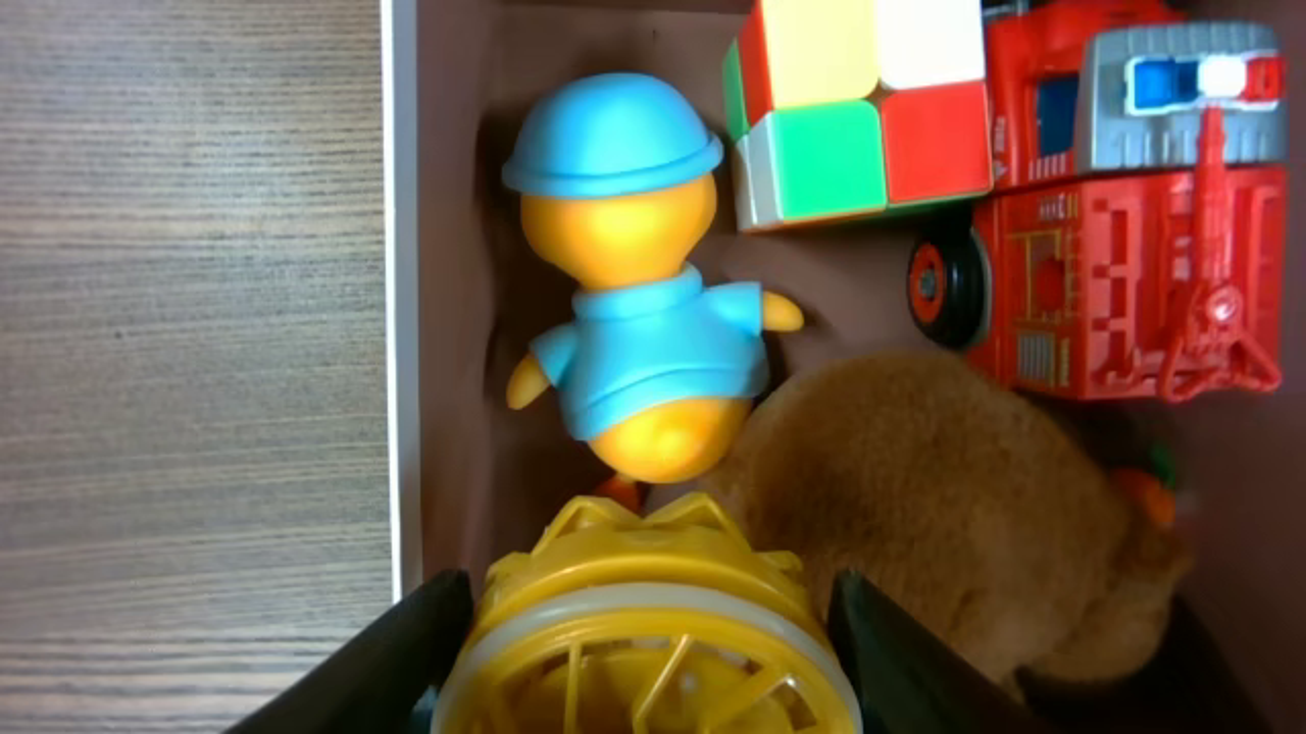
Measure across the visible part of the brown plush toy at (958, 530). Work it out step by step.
Actual span: about 10.4 cm
Endpoints: (779, 392), (1136, 667)
Apparent span = sqrt((1136 - 779)^2 + (667 - 392)^2) = 451 px
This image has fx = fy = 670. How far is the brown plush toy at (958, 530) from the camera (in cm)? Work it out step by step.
Depth = focal length * actual span / apparent span = 670 * 10.4 / 451 = 15.5 cm
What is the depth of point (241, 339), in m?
0.196
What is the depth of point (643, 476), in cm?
16.6
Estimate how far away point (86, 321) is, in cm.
19.4
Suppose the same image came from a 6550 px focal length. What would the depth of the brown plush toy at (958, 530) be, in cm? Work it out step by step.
Depth = focal length * actual span / apparent span = 6550 * 10.4 / 451 = 151.0 cm
